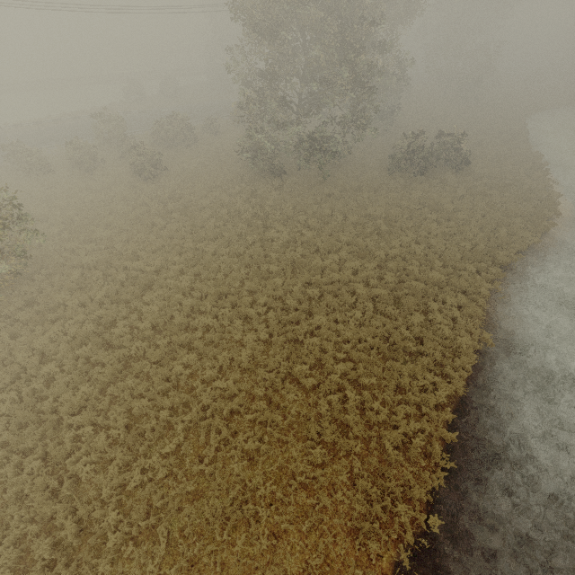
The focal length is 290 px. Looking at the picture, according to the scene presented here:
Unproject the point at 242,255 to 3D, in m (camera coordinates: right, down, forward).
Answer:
(-2.81, -1.98, 17.81)

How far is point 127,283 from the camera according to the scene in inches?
617

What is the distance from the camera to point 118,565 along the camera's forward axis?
26.1 ft

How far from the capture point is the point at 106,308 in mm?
14484

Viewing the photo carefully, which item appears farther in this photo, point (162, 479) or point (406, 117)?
point (406, 117)

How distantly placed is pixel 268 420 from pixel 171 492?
3680 mm

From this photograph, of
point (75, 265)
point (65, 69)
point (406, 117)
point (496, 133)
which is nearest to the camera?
point (75, 265)

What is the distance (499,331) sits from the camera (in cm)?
1374

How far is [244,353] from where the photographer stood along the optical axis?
1210 centimetres

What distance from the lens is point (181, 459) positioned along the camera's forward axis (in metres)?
9.80

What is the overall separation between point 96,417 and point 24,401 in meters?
2.85

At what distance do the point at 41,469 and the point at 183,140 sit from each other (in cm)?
2987

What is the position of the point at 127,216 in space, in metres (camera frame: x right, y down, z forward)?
(-11.46, -5.10, 20.55)

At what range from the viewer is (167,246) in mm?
18078

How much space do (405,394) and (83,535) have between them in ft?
37.7

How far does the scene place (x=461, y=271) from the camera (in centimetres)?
1611

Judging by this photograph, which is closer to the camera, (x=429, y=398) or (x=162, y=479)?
(x=162, y=479)

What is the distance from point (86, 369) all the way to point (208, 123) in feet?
97.7

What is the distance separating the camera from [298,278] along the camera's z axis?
16.1m

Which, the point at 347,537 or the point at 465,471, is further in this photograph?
the point at 465,471

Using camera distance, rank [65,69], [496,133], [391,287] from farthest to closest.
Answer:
[65,69] → [496,133] → [391,287]
